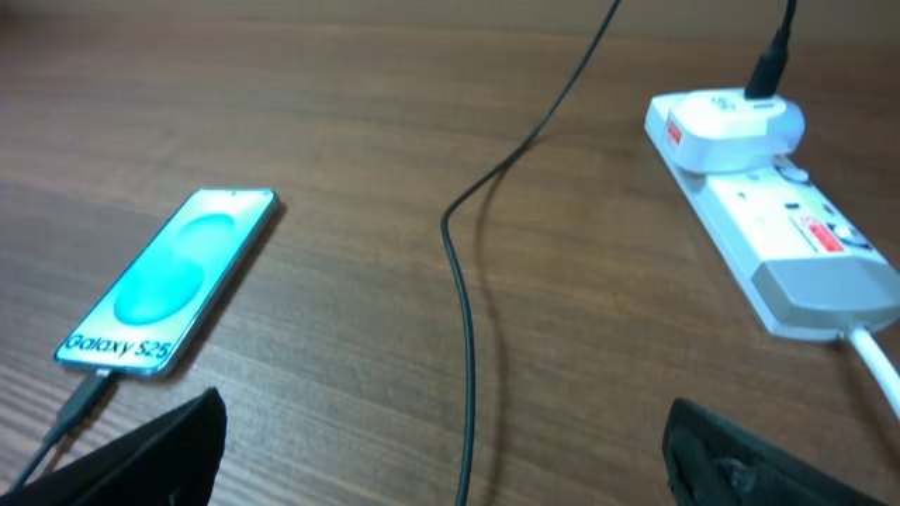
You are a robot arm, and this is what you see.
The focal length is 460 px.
Fingertips: closer than 12 centimetres to the phone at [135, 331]? Reply YES or NO.
Answer:
NO
